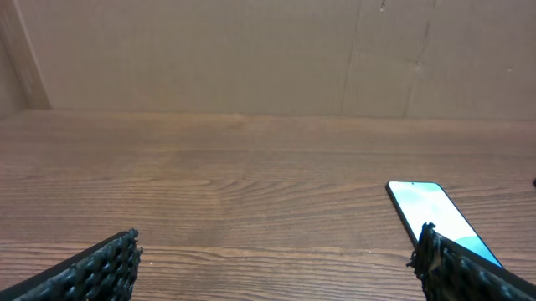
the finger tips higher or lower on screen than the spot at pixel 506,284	higher
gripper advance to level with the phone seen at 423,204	21.7 cm
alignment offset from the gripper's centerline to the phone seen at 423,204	20.3 cm right; 14.6 cm down
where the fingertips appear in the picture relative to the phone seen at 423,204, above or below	below
